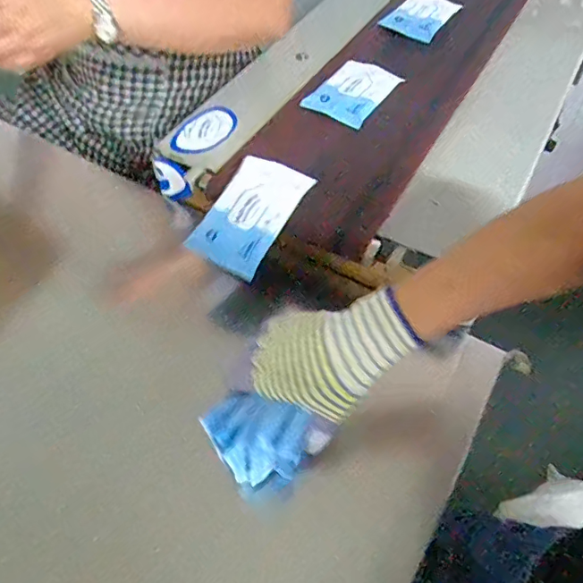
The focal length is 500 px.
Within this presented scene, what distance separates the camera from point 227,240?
0.531 meters

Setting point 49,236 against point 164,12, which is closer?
point 164,12

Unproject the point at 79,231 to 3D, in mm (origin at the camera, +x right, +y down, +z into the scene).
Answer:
(-560, -159, 1315)

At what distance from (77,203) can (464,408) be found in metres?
1.085

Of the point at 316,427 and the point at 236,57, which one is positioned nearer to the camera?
the point at 316,427

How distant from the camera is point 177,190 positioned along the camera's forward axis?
2.246 feet

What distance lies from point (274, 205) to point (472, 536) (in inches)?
14.50

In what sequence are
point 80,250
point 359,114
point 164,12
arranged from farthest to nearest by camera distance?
point 80,250
point 164,12
point 359,114

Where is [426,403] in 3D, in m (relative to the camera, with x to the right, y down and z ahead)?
(0.168, 0.140, 0.622)

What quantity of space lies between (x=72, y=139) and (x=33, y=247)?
0.523 metres

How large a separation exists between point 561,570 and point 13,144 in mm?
1333

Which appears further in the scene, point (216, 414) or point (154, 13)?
point (154, 13)

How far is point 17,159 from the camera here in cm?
122.6

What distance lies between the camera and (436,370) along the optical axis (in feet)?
1.963

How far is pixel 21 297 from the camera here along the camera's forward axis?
4.321 feet

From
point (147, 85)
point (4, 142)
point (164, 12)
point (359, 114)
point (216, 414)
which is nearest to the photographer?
point (216, 414)

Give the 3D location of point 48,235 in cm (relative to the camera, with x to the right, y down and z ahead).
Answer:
(-64.0, -14.7, 131.5)

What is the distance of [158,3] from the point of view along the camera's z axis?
76.7 cm

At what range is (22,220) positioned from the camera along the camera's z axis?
129.3 cm

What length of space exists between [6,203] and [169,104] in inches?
25.83

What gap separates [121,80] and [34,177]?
0.541 m

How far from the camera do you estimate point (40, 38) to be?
0.555 metres

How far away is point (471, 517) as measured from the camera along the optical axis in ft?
1.451
